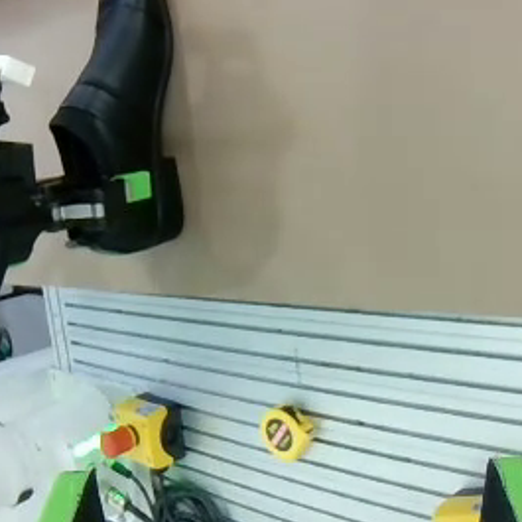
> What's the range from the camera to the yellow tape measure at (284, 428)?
Looks like 0.778 m.
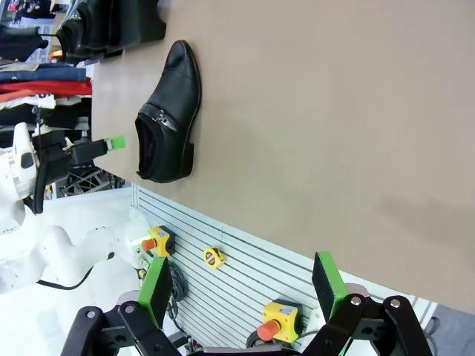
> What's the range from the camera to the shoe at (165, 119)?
Looks like 0.459 m.
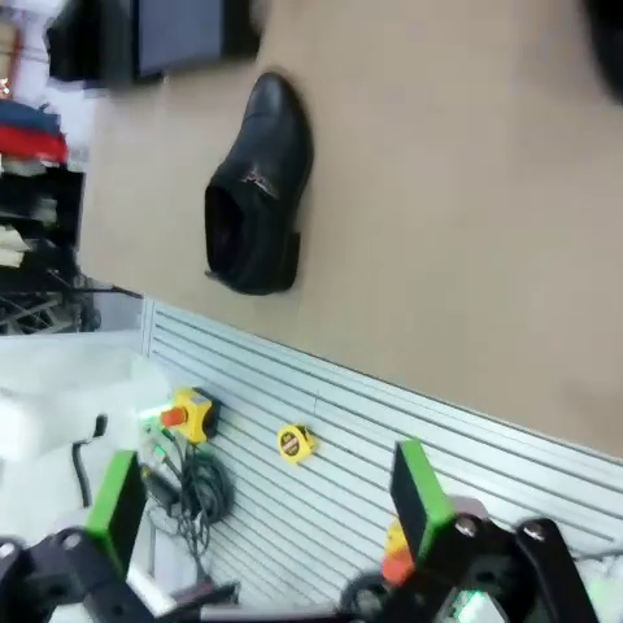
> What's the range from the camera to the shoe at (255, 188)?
Looks like 0.493 m.
